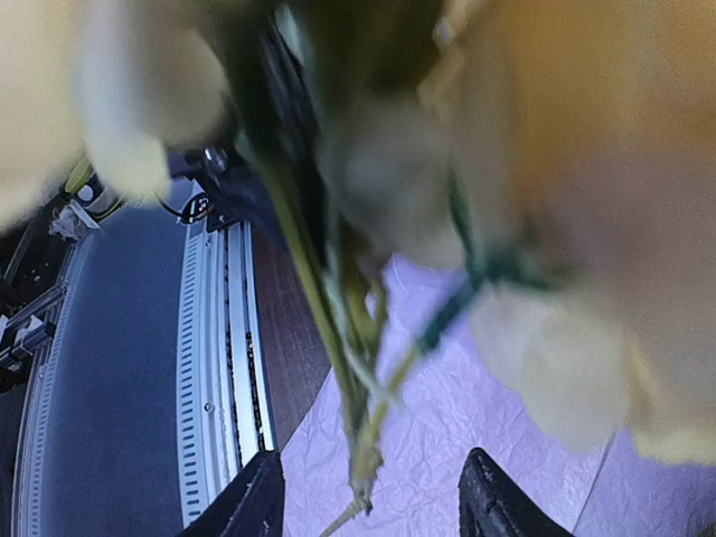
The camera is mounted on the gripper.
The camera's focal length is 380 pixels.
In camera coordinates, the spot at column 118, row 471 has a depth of 0.36 m.
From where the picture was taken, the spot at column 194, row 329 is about 0.47 m away.
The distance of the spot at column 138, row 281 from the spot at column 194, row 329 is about 0.21 m.
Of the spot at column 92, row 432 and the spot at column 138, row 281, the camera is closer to the spot at column 92, row 432.
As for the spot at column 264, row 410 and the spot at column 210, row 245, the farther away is the spot at column 210, row 245.
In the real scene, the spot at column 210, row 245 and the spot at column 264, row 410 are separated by 0.30 m, point to point.
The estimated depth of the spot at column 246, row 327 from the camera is 0.44 m.
